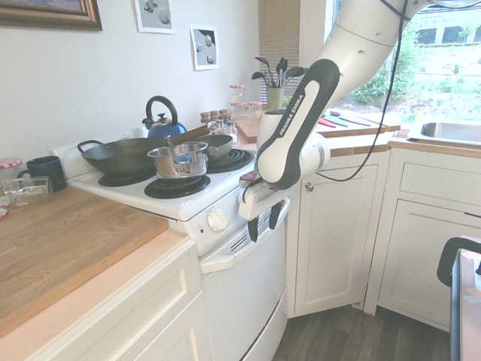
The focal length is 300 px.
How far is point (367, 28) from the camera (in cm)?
46.1
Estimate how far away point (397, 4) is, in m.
0.44
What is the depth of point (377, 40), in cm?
46.8
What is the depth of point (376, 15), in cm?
44.9
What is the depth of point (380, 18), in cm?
45.0
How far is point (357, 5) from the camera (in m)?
0.46
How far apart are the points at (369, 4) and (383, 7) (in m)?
0.02
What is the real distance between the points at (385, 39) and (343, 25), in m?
0.07
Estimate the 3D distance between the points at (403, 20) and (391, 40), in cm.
2.9
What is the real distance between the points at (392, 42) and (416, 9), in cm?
5.1
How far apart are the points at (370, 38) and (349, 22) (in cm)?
4.2
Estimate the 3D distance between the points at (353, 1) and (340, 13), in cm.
3.2
